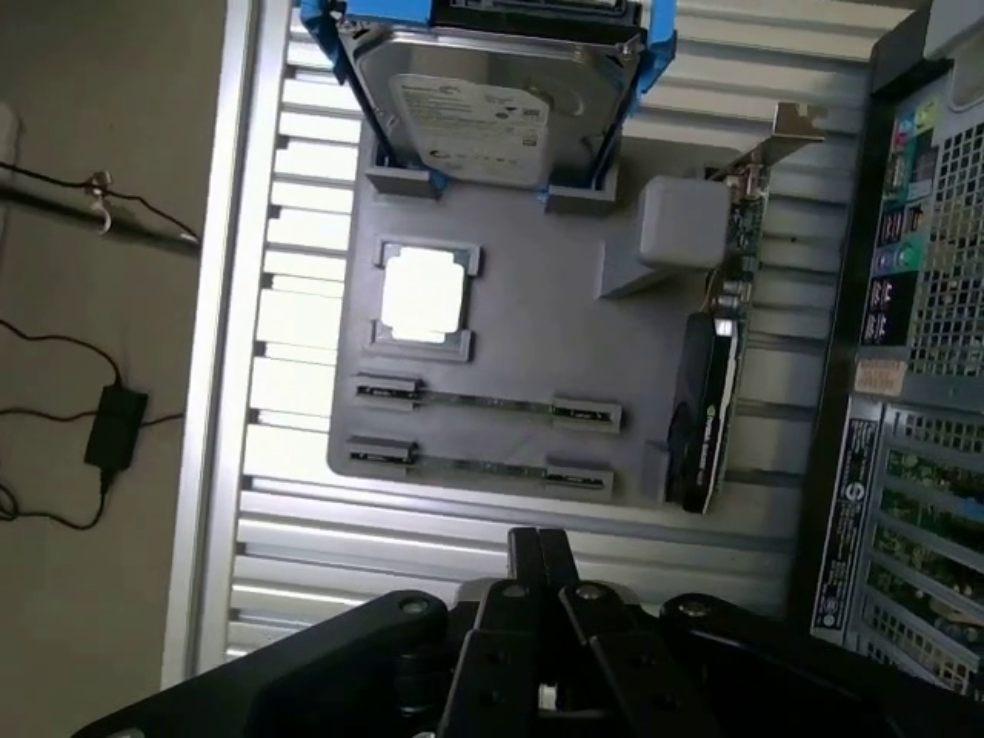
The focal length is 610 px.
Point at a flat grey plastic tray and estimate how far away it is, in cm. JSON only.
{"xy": [525, 331], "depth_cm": 33.9}
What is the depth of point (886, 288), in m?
0.309
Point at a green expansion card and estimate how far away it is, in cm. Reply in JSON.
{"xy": [701, 415], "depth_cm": 26.9}
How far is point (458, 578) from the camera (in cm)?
35.5
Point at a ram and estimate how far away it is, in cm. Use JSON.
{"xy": [469, 462], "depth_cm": 34.4}
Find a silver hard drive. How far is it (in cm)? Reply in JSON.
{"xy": [485, 116], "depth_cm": 24.3}
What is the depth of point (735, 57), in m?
0.338
